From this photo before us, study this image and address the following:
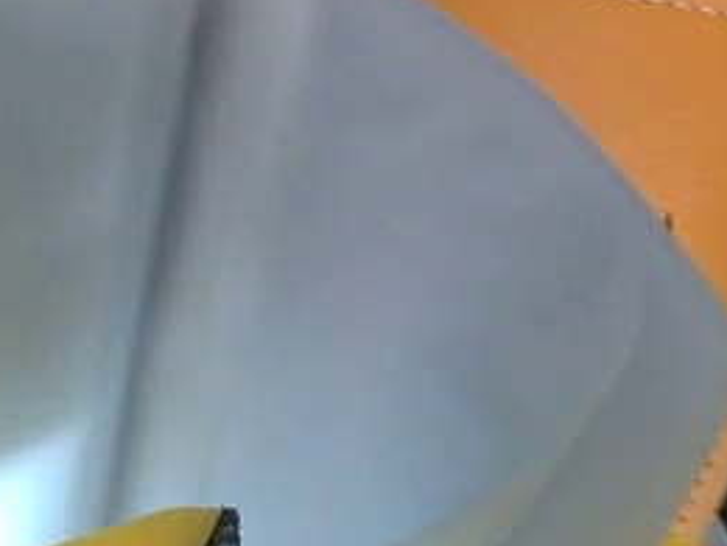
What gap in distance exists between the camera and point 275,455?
114 millimetres

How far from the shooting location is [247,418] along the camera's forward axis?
0.376 feet

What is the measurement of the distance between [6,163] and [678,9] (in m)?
0.065

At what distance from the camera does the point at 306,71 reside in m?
0.100

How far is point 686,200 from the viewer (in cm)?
11.7

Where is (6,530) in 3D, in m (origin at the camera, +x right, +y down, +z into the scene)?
(-0.037, 0.026, 0.117)

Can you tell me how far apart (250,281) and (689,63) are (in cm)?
4.9

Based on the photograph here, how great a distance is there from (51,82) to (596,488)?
56mm

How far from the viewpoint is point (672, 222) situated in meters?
0.119

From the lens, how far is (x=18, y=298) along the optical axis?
10.4 cm

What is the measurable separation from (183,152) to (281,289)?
0.054 feet

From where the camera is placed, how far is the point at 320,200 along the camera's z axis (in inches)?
4.09

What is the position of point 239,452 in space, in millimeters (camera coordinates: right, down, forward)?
(-13, 18, 116)

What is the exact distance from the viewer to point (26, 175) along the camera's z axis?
0.321 feet

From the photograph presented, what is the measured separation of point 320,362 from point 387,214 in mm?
17

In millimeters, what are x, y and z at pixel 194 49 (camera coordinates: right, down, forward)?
(-16, -21, 100)

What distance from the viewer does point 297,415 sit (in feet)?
0.366
